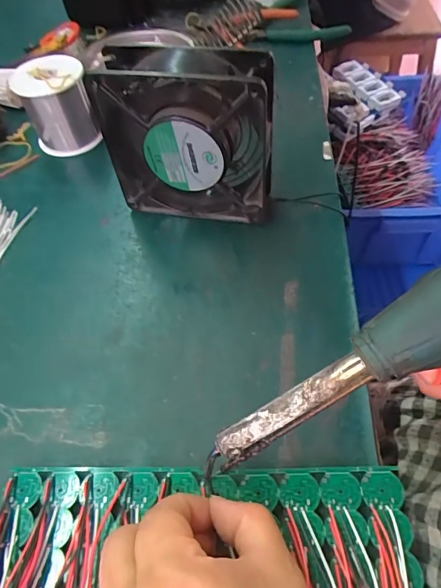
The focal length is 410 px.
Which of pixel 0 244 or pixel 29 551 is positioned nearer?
pixel 29 551

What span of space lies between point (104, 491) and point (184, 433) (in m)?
0.054

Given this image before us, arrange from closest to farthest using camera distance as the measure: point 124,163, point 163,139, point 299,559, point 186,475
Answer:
point 299,559, point 186,475, point 163,139, point 124,163

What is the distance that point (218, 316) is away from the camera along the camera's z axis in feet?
0.961

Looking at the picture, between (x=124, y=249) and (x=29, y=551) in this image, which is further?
(x=124, y=249)

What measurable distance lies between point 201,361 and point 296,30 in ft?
1.492

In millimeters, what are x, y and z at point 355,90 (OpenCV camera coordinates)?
(313, -471, 953)

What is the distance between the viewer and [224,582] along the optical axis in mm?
141

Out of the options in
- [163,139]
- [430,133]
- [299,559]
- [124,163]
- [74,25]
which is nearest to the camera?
[299,559]

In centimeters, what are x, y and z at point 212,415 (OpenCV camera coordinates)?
(-0.5, 7.5, 25.1)

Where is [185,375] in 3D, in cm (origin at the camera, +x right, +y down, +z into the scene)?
(-2.3, 5.4, 26.8)

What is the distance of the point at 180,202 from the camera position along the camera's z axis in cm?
35.3

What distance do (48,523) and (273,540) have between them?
4.76 inches

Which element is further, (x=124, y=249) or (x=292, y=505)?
(x=124, y=249)

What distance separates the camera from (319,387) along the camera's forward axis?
19.3 centimetres

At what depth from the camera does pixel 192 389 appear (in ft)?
0.861

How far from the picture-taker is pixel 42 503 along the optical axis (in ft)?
0.725

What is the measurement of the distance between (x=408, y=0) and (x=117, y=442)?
1.310 metres

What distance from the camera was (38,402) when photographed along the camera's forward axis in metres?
0.263

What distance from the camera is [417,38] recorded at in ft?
4.011

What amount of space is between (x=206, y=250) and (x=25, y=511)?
0.686 ft

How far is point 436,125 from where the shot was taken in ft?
3.370

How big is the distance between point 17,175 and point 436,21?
1.312 m
